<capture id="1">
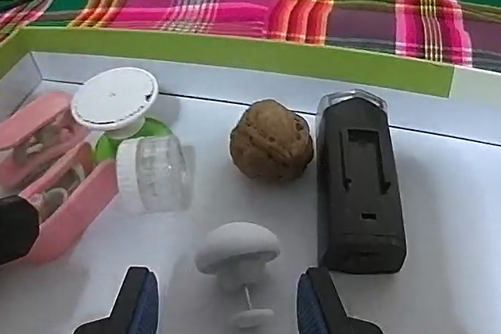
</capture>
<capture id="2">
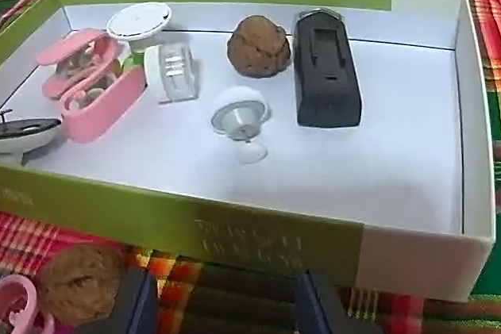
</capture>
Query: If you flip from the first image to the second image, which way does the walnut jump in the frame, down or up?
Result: up
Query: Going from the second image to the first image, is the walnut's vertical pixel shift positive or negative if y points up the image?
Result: negative
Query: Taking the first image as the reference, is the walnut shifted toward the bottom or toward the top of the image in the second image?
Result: toward the top
